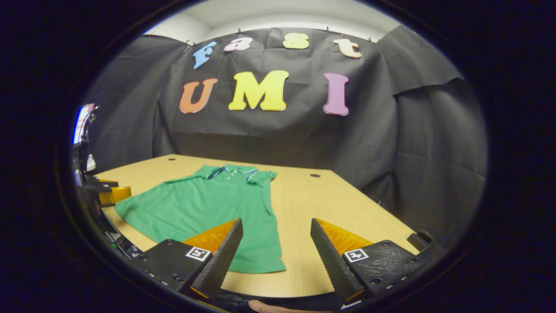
Guess how far pixel (334, 144) is from the lens. Use centimeters. Digits only.

76.3

What distance is pixel (312, 204) from the camera at, in centimeters? Digits only.

38.8

Could you estimate how far pixel (370, 81) is from the camera, in centimeters? Digits only.

63.5

depth of pixel (341, 116)
Use centimeters. Digits only.

70.6

how far is pixel (312, 204) from pixel (341, 116) in real life
Use centimeters. Digits only.

59.6

Checking: how far is pixel (291, 94) from pixel (370, 81), in centimeters? Digits only.

57.8

How far is it from pixel (334, 144) over to pixel (225, 128), in centimeters? Digits only.

65.6

Tell me how far into the scene pixel (291, 94) sits, measured from the camera. Use centimeters. Digits only.

72.8

